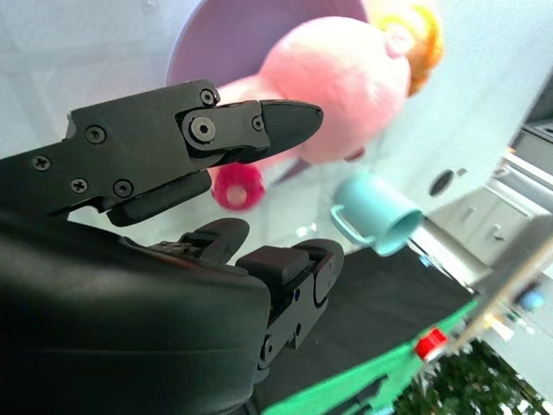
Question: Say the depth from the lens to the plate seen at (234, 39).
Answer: Roughly 266mm.

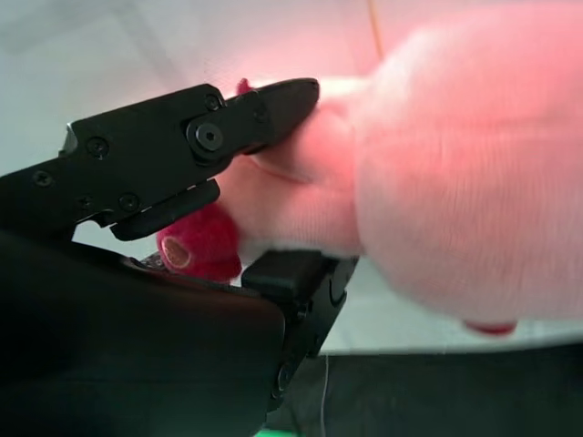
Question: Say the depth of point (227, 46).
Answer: Roughly 154mm.

